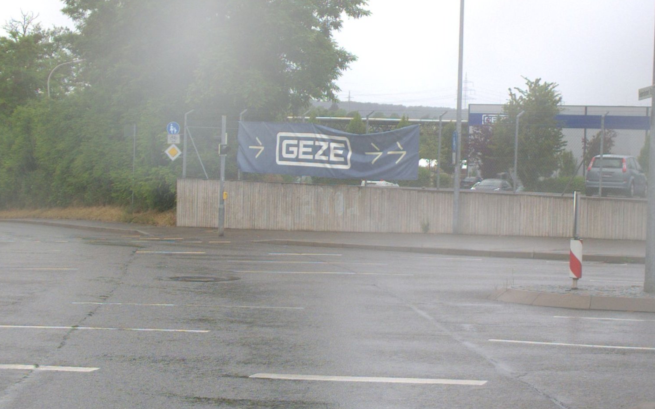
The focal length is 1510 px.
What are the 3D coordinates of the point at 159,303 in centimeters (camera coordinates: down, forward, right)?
(123, 1898, -211)

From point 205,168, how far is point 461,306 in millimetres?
31055

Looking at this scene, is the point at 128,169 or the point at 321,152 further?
the point at 128,169

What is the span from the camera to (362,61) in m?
48.5

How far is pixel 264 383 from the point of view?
11.2m

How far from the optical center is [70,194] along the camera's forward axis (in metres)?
72.1

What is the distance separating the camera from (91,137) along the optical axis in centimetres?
7069

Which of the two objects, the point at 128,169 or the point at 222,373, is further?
the point at 128,169

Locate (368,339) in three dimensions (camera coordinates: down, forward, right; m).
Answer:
(1.29, 14.55, 0.39)

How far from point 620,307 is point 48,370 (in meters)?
8.72

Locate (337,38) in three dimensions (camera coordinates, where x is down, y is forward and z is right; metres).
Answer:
(-5.71, 52.17, 0.34)

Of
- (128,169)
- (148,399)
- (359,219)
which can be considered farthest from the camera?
(128,169)

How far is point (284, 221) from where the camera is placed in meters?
44.2

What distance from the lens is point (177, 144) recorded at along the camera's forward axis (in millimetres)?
52323

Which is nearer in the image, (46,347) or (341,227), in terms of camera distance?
(46,347)

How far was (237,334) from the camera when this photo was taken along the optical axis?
14.9m

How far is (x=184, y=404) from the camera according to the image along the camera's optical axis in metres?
10.2

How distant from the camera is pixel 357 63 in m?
48.9

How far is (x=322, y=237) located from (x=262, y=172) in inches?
488

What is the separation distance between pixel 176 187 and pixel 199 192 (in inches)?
242

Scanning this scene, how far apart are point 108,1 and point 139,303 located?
4033 cm

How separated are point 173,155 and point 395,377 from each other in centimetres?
4140

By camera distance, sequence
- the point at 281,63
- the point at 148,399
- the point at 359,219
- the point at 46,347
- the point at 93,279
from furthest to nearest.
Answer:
the point at 281,63 → the point at 359,219 → the point at 93,279 → the point at 46,347 → the point at 148,399
